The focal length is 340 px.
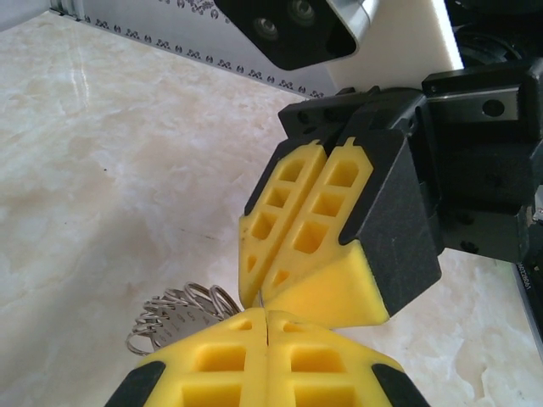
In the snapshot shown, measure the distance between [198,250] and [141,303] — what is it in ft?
0.214

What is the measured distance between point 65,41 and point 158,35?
6.80 inches

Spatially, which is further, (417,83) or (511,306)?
(511,306)

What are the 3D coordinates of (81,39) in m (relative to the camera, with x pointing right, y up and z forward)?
(-0.274, 0.248, 0.490)

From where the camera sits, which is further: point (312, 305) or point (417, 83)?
point (417, 83)

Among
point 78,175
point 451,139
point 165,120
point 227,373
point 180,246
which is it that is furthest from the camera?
point 165,120

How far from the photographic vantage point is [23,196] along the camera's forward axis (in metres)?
0.292

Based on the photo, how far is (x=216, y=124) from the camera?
0.425 metres

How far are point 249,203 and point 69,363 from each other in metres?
0.181

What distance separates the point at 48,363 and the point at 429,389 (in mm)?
274

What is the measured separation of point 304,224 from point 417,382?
22.7 centimetres

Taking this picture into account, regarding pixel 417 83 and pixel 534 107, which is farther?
pixel 417 83

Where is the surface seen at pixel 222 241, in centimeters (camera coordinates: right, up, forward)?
(-4.0, -3.2, 30.8)

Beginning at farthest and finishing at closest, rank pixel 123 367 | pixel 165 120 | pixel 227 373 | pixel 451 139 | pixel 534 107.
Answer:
pixel 165 120
pixel 123 367
pixel 451 139
pixel 534 107
pixel 227 373

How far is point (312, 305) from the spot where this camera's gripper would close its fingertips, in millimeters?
15

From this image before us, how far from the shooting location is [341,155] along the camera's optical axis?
111mm

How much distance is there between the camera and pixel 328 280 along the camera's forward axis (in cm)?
9.4

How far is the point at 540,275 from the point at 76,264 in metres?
0.447

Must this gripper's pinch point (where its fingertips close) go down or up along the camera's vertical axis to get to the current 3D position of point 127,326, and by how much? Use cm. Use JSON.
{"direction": "down", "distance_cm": 5.3}

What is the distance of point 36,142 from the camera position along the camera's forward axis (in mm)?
336

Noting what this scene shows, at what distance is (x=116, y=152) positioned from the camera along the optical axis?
0.353 m

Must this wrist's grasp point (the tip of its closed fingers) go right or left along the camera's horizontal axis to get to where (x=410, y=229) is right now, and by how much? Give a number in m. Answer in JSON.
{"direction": "right", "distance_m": 0.044}

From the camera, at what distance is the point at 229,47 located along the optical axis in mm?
586

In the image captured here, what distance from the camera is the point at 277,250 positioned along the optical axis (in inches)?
4.36

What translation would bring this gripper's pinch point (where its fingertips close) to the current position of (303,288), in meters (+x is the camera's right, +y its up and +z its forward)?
(0.010, 0.010, 0.003)

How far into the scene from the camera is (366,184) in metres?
0.097

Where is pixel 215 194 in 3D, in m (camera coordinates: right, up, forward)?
(-0.051, 0.012, 0.344)
